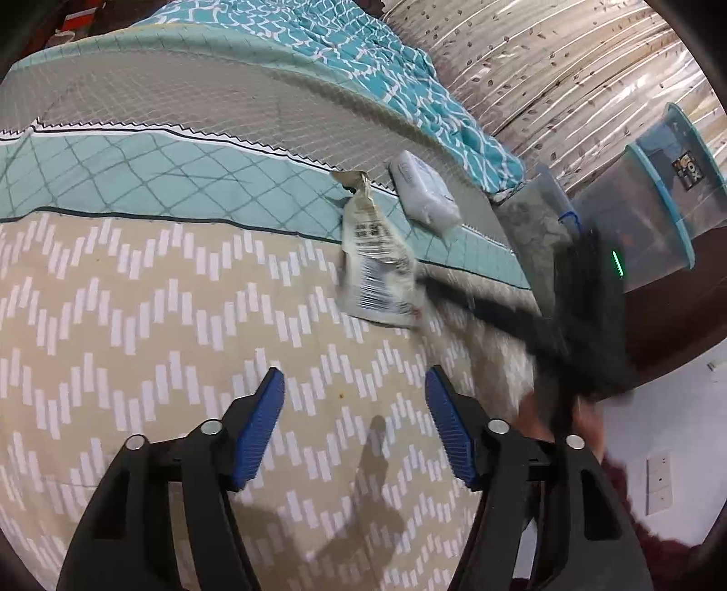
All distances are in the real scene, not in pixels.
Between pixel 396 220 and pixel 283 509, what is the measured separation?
0.244 m

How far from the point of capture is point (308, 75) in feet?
0.993

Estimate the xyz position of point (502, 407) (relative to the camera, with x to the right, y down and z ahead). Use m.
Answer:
(0.145, 0.101, 0.237)

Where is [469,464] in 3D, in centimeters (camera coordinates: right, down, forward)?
(3.2, 4.4, 6.4)

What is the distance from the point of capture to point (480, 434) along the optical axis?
7.2cm

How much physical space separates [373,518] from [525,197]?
757 mm

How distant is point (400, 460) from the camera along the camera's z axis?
0.145 m

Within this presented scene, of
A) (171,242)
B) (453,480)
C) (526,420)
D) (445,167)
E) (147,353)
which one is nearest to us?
(147,353)

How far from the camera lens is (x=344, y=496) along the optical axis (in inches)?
4.57

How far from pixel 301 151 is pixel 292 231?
0.325ft

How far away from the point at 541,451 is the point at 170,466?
0.363 feet

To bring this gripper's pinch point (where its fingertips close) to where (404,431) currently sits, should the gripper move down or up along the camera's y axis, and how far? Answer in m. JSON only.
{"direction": "down", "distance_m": 0.041}

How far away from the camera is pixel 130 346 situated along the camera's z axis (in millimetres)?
88

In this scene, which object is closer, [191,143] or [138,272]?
[138,272]

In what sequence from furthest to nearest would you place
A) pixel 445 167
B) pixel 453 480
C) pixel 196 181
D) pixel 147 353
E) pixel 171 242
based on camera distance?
1. pixel 445 167
2. pixel 453 480
3. pixel 196 181
4. pixel 171 242
5. pixel 147 353

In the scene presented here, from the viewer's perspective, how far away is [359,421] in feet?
0.462

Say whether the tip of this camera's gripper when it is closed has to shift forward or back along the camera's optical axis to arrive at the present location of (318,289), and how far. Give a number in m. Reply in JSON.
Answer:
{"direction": "forward", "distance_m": 0.031}

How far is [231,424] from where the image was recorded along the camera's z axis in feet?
0.248

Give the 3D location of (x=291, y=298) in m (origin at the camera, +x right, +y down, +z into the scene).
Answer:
(-0.035, -0.004, 0.148)

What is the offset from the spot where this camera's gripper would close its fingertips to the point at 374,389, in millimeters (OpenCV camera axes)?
(11, 14, 26)

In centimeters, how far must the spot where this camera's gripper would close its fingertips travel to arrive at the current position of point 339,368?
1.9

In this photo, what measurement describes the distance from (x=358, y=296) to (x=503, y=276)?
12.42 inches

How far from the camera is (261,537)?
3.33 inches

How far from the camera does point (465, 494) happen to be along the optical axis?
0.163 meters

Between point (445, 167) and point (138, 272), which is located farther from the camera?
point (445, 167)

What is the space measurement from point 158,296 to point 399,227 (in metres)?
0.207

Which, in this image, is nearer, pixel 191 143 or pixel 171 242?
pixel 171 242
